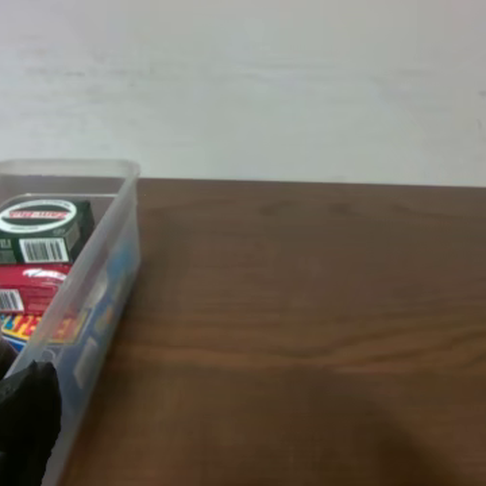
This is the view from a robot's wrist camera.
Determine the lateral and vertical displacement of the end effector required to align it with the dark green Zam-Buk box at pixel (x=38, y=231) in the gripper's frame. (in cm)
16.8 cm left, 5.0 cm down

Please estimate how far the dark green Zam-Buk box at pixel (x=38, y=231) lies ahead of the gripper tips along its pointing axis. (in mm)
208 mm

